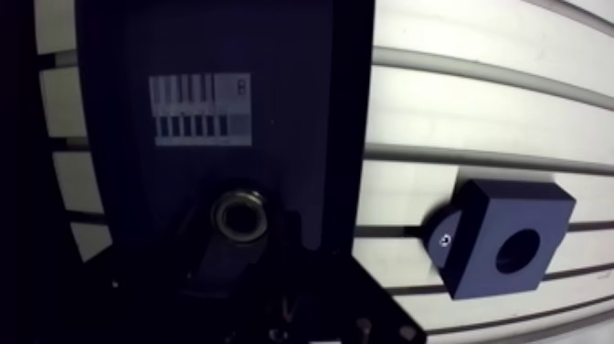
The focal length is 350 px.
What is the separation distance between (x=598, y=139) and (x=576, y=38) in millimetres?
76

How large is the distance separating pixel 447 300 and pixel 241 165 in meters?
0.179

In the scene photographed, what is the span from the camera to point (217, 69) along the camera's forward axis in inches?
5.98

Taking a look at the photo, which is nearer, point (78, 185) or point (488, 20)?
point (488, 20)

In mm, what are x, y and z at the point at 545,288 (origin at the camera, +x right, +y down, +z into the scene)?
(209, 93, 240)

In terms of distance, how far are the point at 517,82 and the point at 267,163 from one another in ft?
0.494

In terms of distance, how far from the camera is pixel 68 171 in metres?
0.177

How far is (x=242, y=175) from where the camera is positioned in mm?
175

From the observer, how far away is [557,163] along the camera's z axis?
0.633 feet

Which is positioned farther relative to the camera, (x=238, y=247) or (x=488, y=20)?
(x=238, y=247)

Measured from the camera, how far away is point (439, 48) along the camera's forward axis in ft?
0.511

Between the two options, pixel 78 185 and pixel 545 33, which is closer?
pixel 545 33

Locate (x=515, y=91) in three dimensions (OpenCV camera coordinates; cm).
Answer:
(12.0, -5.1, 16.6)

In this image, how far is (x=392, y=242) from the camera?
0.207 metres

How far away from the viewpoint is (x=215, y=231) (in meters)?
0.181

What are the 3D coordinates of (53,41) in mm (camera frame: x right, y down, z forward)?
(-136, -76, 143)

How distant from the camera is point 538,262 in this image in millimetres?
191

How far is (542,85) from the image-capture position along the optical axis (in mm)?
170

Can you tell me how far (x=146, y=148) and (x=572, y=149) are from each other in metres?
0.261

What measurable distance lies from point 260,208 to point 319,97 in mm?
61

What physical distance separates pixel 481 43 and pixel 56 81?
230mm
